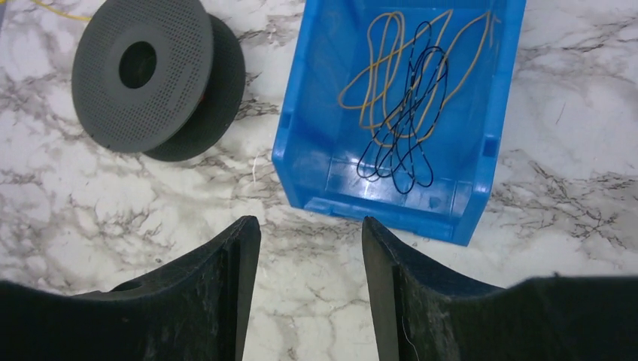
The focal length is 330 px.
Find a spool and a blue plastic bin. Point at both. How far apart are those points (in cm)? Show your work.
Spool: pixel (158, 80), depth: about 34.5 cm
Blue plastic bin: pixel (322, 139), depth: about 30.8 cm
Difference across the image: about 18.7 cm
Depth difference = 34.5 - 30.8 = 3.7 cm
Distance = sqrt(difference across the image^2 + depth difference^2) = sqrt(18.7^2 + 3.7^2) = 19.1 cm
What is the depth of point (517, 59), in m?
0.30
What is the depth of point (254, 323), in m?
0.36
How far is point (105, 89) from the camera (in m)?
0.37
